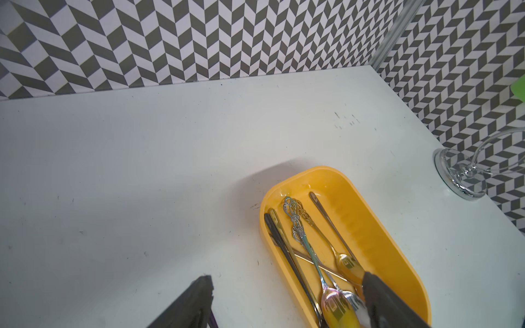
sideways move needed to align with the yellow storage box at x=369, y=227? 14.3 cm to the right, roughly.
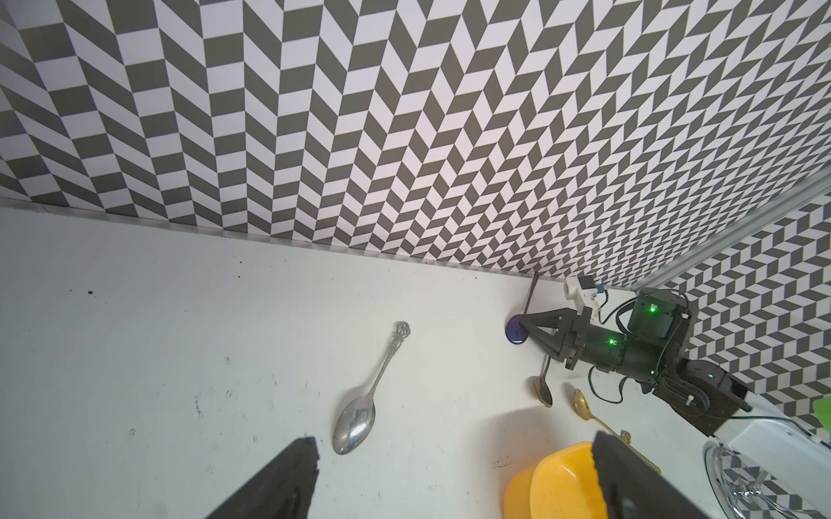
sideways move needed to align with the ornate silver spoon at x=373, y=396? 7.7 cm to the left, roughly.
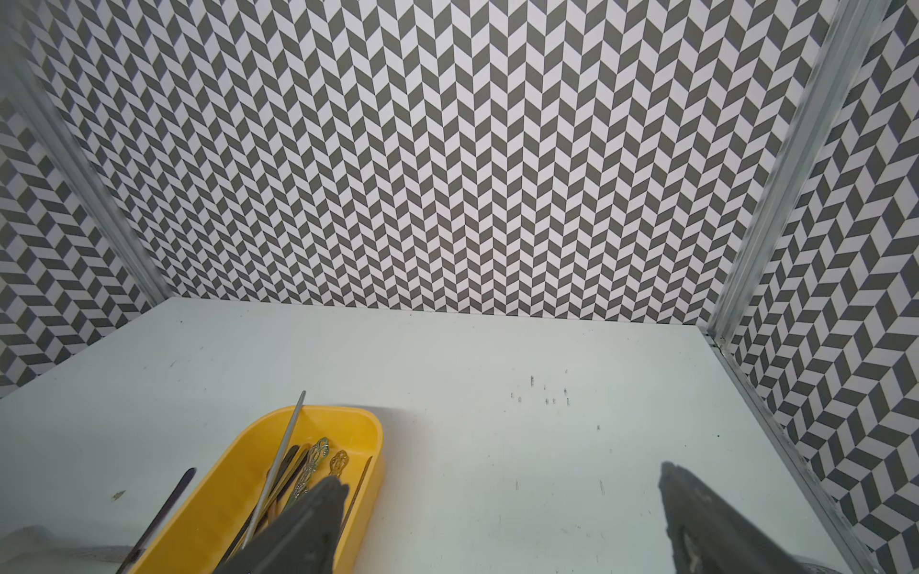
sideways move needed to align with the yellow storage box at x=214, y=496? 27.5 cm to the left, roughly.
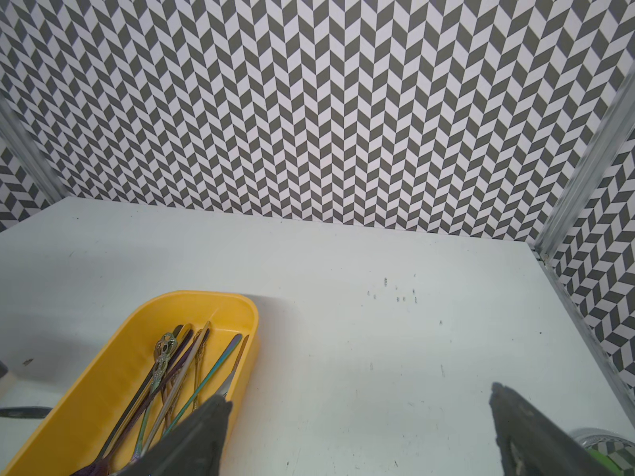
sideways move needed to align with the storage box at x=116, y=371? 27.1 cm to the left, roughly.
